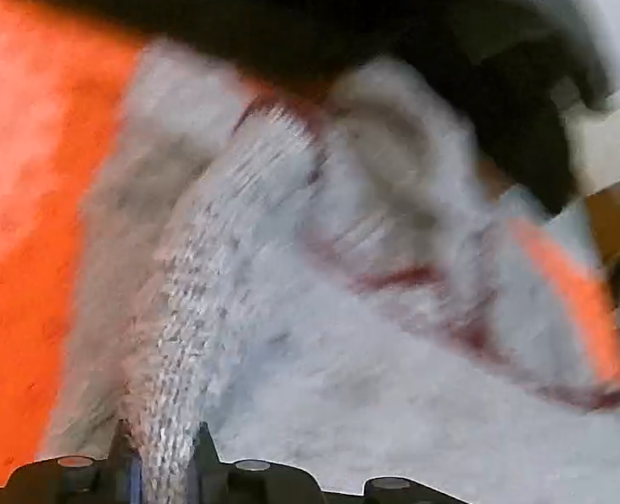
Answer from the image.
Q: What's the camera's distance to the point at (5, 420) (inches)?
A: Around 7.7 inches
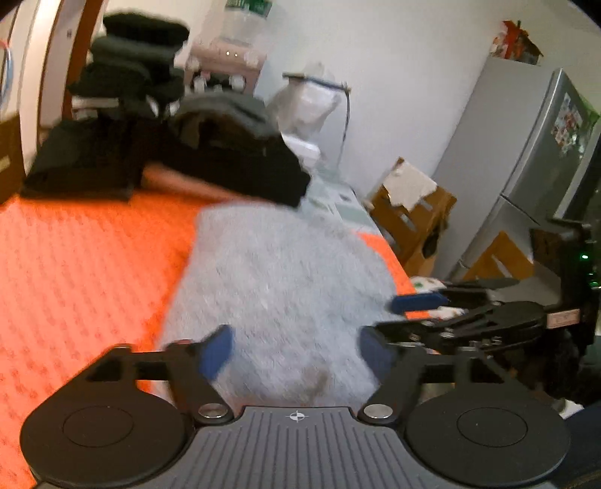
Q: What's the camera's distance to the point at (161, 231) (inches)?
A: Around 15.5 inches
